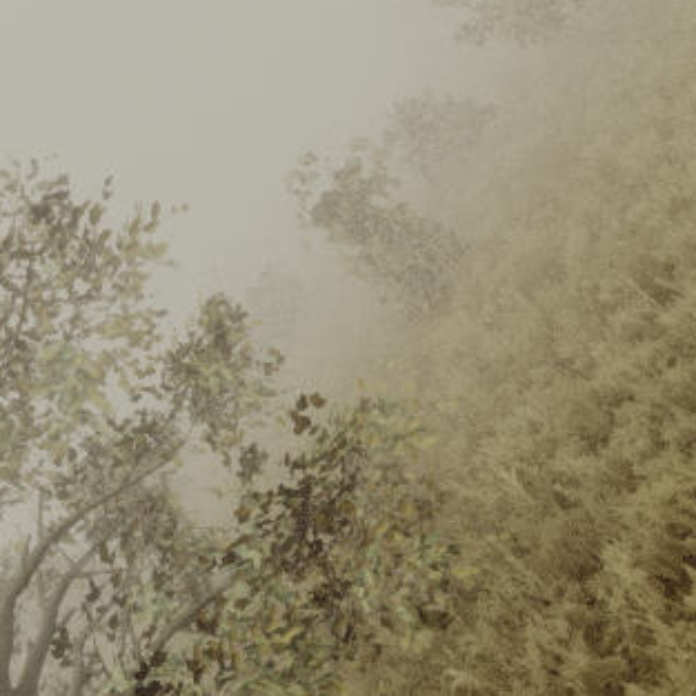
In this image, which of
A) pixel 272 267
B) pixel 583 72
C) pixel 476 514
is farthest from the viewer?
pixel 272 267

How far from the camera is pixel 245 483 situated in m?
6.64

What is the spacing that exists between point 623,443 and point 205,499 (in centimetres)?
1420

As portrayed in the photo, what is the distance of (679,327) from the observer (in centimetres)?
641

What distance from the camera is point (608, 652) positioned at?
4.97 m

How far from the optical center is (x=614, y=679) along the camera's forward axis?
15.7 feet

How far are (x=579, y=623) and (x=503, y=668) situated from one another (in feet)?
2.78

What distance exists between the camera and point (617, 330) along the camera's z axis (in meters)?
6.98

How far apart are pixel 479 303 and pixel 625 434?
472cm

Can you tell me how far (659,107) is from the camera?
8.96m

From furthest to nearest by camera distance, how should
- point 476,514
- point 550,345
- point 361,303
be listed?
point 361,303
point 550,345
point 476,514

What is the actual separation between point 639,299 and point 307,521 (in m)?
3.74

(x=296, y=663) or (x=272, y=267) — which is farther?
(x=272, y=267)

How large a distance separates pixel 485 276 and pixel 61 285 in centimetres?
663

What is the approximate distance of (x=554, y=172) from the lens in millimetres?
10971

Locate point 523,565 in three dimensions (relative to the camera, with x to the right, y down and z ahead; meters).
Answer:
(1.32, 1.68, 5.48)

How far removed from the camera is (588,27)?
45.8 feet

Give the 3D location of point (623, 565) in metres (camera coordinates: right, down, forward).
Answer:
(1.79, 1.46, 4.80)

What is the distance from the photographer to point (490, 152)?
15.3 metres

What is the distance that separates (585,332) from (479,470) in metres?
1.71

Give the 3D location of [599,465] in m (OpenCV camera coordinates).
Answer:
(1.91, 0.93, 5.64)

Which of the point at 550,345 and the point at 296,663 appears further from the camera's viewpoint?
the point at 550,345
